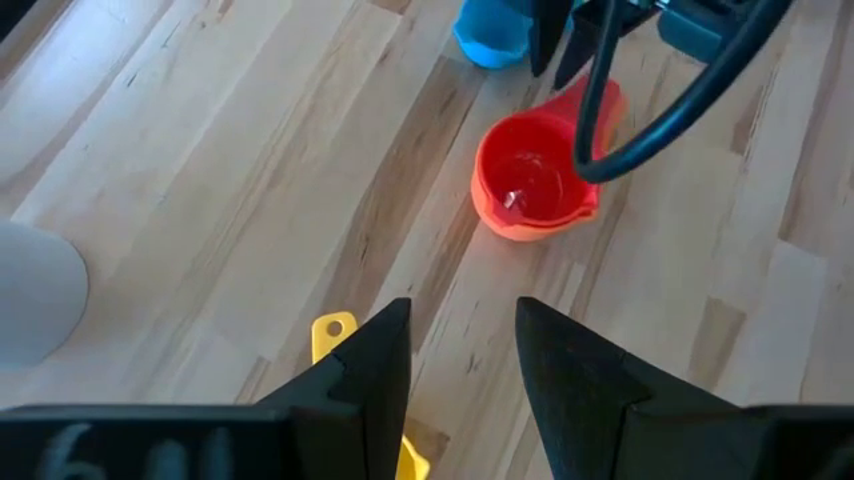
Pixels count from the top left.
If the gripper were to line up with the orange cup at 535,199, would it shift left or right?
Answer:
Right
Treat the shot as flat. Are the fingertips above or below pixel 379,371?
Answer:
Above
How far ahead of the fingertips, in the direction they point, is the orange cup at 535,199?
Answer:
219mm
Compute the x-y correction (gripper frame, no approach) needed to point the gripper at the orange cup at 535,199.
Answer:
Right 68mm, down 24mm
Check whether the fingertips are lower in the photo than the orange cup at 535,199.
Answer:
Yes
